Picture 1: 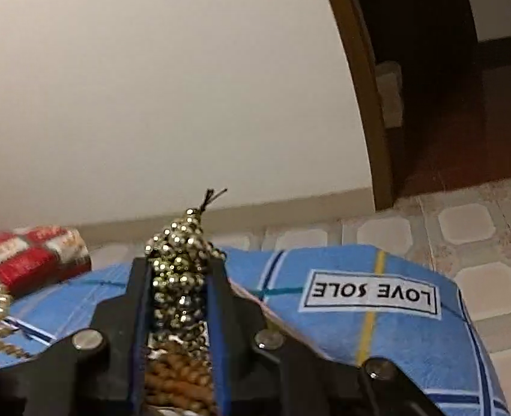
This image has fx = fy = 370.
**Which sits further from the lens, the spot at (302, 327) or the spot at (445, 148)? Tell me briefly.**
The spot at (445, 148) is further away.

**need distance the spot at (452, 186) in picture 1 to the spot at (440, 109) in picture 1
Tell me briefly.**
Around 0.81 metres.

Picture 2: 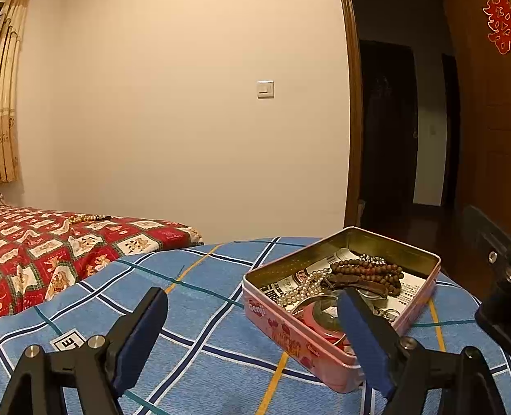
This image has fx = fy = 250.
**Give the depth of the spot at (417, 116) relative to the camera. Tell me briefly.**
Its depth is about 2.38 metres.

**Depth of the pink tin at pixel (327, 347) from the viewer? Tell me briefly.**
Roughly 0.16 metres.

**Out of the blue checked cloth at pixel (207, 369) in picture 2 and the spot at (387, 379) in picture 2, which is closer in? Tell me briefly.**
It's the spot at (387, 379) in picture 2.

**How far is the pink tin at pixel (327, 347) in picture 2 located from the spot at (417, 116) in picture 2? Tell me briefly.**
It's about 3.13 metres.

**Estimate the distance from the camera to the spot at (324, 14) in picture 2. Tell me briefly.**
The spot at (324, 14) in picture 2 sits about 1.04 metres away.

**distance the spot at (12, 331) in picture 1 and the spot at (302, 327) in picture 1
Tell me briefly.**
~0.27 metres

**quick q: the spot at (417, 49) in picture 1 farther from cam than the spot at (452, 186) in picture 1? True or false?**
true

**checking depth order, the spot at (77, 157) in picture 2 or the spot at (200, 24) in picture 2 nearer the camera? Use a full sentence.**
The spot at (200, 24) in picture 2 is closer to the camera.

